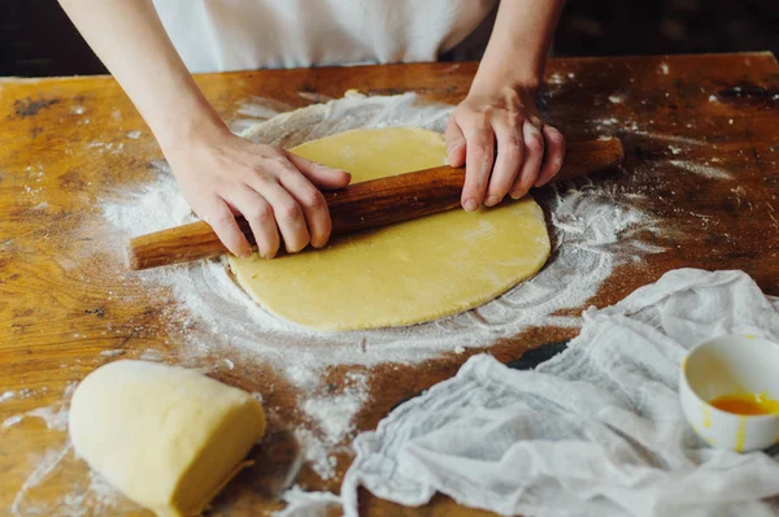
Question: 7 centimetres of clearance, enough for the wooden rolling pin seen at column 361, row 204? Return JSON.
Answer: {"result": true}

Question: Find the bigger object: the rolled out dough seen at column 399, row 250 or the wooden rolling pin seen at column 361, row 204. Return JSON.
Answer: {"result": "wooden rolling pin"}

